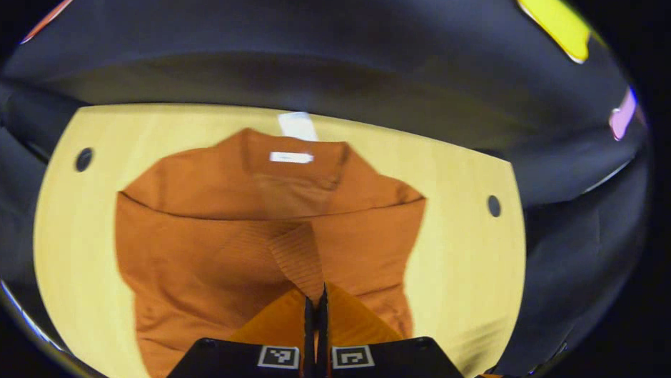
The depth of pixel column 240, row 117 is 333 millimeters.
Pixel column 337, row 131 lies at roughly 369 millimeters from the camera.
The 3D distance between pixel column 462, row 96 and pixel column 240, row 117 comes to 330 millimeters.
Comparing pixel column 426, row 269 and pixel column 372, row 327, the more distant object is pixel column 426, row 269.
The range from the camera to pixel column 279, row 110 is 354 millimeters.
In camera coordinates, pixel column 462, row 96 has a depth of 232 millimeters.
